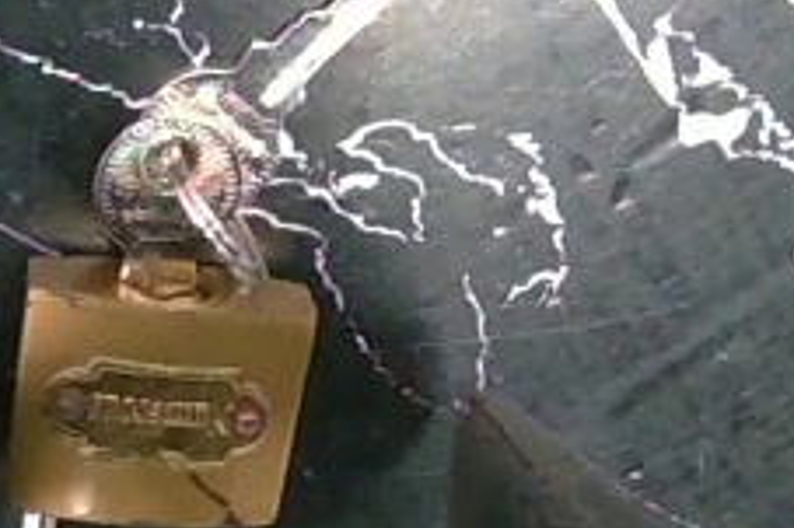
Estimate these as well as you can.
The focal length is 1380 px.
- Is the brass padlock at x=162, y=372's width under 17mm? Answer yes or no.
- no
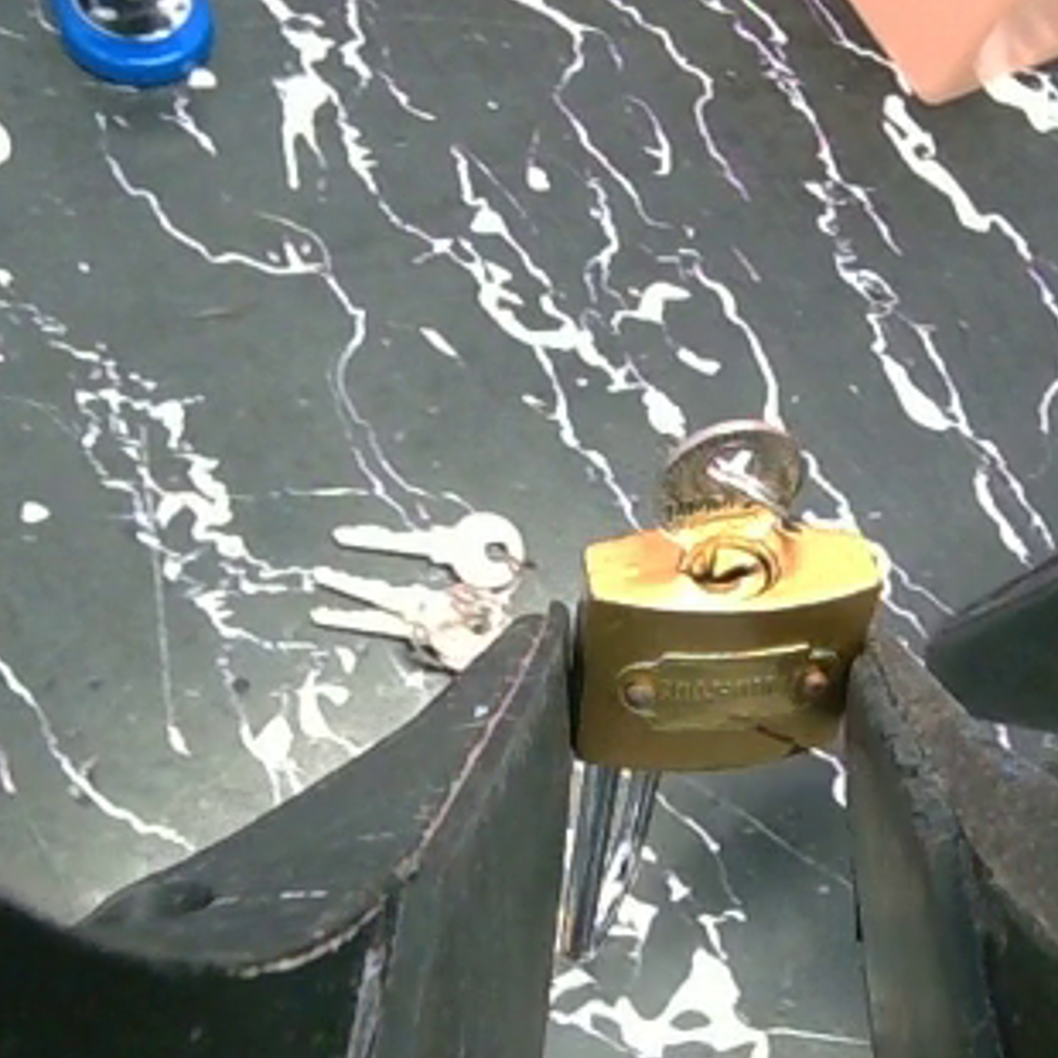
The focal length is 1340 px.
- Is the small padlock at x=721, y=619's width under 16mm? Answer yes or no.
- no
